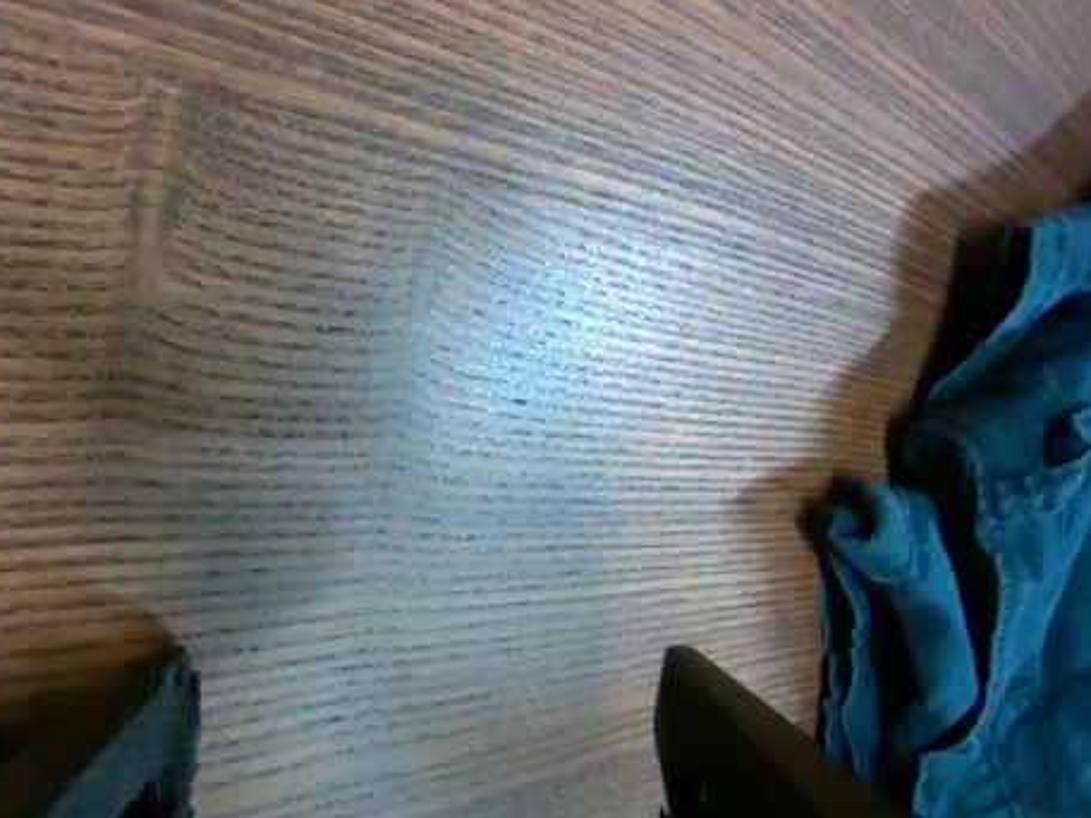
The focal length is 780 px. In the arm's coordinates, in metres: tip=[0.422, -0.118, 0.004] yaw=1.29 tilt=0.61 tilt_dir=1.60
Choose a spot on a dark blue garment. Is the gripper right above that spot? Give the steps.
Dark blue garment: pixel (1008, 651)
Where the gripper would land: (347, 610)
Error right in the image ≈ 0.171 m
Error up in the image ≈ -0.053 m
Image right, in the arm's axes = (cos(yaw), sin(yaw)) = (cos(1.29), sin(1.29)) = (0.277, 0.961)
Image up, in the arm's axes = (-sin(yaw), cos(yaw)) = (-0.961, 0.277)
Move = error right × image right + error up × image up = 0.171 × (0.277, 0.961) + (-0.053) × (-0.961, 0.277) = (0.098, 0.150) m
Target = tip + move = (0.422, -0.118) + (0.098, 0.150) = (0.520, 0.032) m
Distance to move = √(0.098² + 0.150²) = 0.179 m
Lined up (within 0.02 m)? 0.179 ≥ 0.02, so no
